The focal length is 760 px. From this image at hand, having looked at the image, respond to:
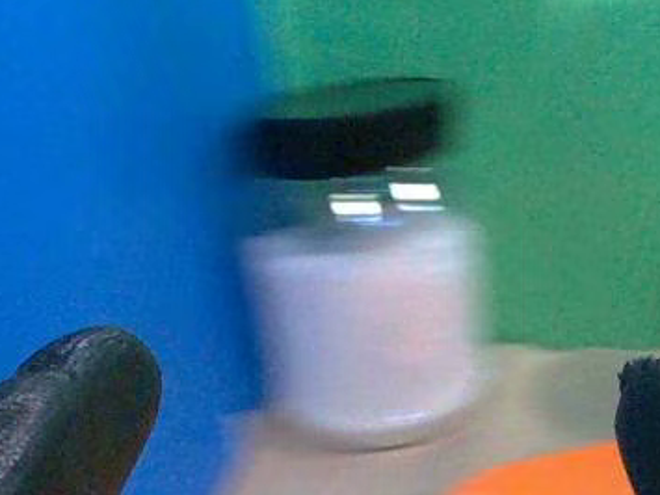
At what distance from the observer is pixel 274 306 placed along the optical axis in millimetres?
365

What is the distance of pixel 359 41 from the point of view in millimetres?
404

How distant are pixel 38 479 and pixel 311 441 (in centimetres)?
32.9

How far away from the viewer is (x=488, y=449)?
364 mm

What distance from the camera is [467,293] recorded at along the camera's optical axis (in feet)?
1.18

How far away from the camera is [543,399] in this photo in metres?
0.40

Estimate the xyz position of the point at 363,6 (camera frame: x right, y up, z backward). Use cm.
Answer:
(1.7, 12.2, -39.8)

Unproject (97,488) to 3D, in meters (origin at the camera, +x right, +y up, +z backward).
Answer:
(-0.025, -0.025, -0.078)

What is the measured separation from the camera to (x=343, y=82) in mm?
410

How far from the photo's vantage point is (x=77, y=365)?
0.08m

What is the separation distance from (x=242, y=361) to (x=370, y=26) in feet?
0.60

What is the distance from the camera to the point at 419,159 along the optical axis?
328 millimetres

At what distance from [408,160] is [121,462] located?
25.3cm

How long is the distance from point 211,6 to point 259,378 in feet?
0.57

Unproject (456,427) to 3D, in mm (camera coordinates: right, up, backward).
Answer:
(64, -92, -380)

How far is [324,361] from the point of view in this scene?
360 millimetres

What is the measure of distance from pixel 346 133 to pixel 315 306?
0.08m
